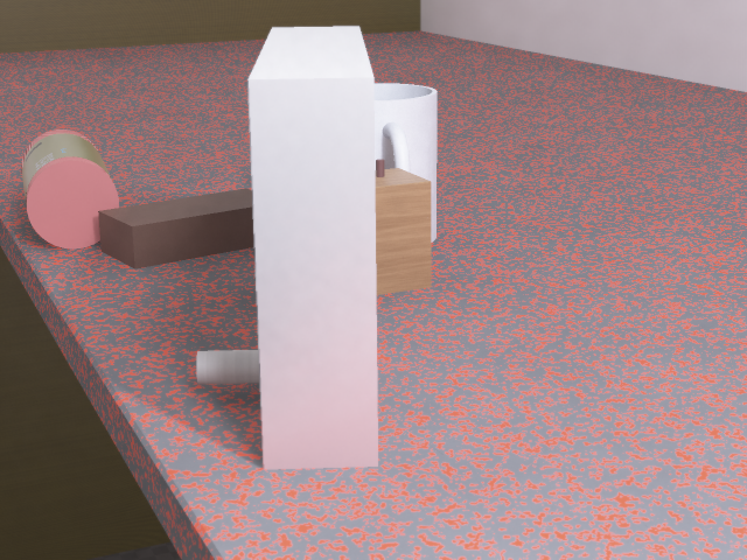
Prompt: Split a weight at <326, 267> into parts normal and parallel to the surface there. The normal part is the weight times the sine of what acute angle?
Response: ~0 deg.

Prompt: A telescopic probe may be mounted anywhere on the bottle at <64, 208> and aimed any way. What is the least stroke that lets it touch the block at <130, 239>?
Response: ~0.7 cm.

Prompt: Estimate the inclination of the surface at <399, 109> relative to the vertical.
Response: ~0 deg.

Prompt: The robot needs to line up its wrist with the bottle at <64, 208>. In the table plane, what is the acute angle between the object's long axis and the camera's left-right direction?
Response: ~73 deg.

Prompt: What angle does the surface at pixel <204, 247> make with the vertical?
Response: ~0 deg.

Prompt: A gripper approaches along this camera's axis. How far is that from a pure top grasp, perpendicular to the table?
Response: ~73 deg.

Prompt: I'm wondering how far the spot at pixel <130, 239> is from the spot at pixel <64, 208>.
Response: ~7.0 cm.

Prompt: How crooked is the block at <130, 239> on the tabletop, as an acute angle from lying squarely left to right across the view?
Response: ~35 deg.

